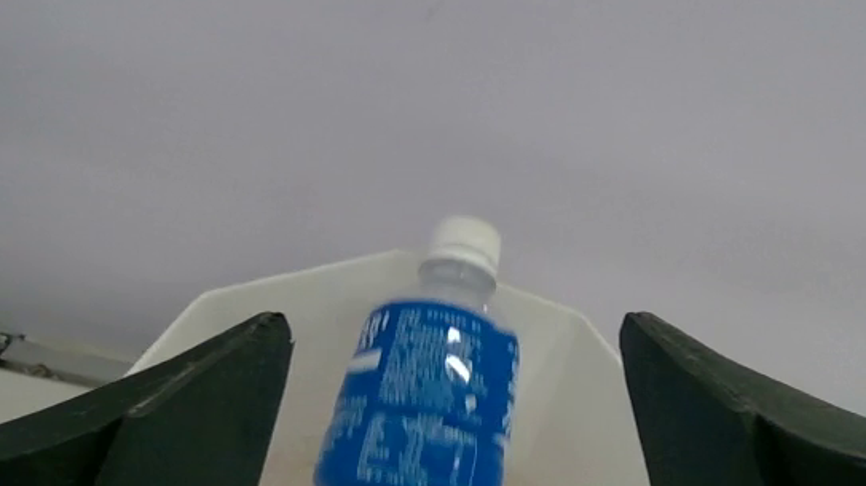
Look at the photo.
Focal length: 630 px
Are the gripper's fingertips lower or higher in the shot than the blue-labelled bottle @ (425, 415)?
higher
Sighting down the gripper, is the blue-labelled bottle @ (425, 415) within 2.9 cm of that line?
no
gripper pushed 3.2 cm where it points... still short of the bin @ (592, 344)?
yes
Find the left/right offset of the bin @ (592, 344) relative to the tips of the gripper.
right by 5.6 cm
